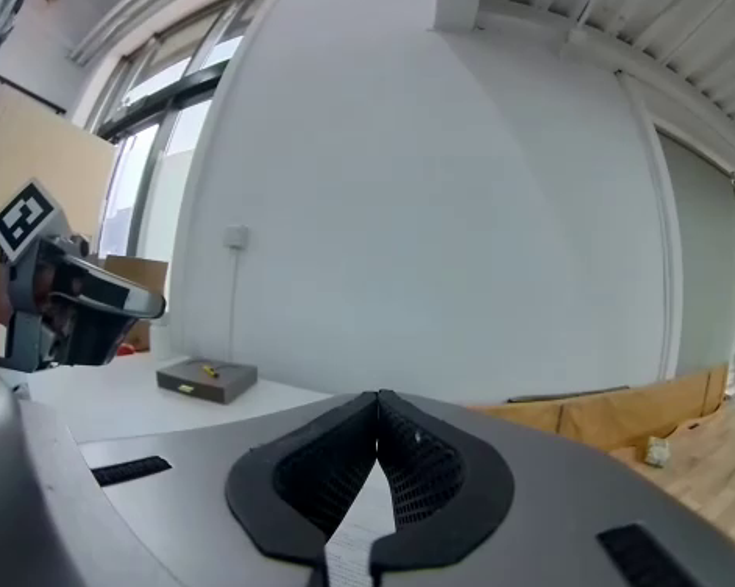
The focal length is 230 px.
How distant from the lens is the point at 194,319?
0.914 metres

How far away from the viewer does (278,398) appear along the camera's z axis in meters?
0.613

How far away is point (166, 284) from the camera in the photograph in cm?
101.6

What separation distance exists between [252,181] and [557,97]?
56.14 inches

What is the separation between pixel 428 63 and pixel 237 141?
3.044 feet

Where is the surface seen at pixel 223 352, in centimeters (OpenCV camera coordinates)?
(-59.9, 24.9, 89.3)

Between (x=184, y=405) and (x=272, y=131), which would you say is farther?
(x=272, y=131)

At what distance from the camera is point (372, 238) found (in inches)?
31.26

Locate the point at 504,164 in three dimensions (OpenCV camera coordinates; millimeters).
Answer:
(509, -475, 723)

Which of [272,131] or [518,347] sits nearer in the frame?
[518,347]

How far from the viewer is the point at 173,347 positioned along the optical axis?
2.968 ft

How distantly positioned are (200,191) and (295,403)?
101.1 centimetres

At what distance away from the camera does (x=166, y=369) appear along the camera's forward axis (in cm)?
54.9

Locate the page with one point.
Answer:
[345, 565]

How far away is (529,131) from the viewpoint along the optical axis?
0.703 meters

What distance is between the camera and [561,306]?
70.3cm

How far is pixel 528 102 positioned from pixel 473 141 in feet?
1.229
